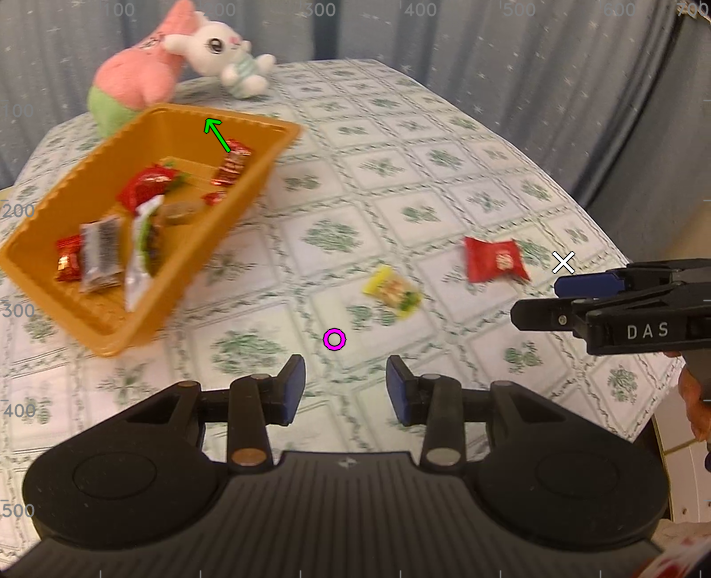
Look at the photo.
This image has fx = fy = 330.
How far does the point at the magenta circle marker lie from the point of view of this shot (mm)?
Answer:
It's roughly 245 mm from the lens.
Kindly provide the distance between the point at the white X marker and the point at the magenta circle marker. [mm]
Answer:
I'd say 274 mm.
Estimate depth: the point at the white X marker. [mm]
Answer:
Around 319 mm.
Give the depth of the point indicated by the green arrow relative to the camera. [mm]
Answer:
That's 315 mm.
